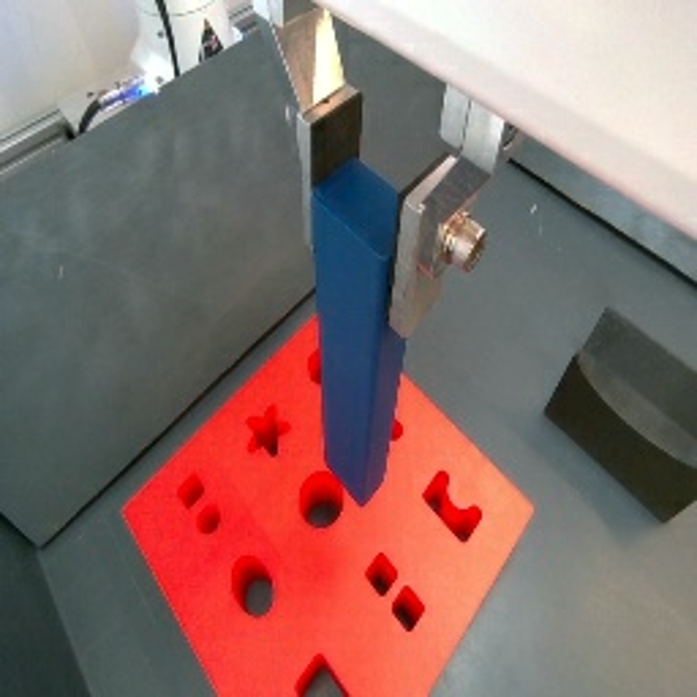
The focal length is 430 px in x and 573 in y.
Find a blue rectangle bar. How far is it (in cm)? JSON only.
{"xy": [355, 211], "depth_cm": 13.5}
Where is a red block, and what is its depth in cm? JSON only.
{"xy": [379, 600], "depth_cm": 29.8}
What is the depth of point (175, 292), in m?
0.409
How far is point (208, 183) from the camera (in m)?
0.420
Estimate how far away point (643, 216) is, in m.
0.529
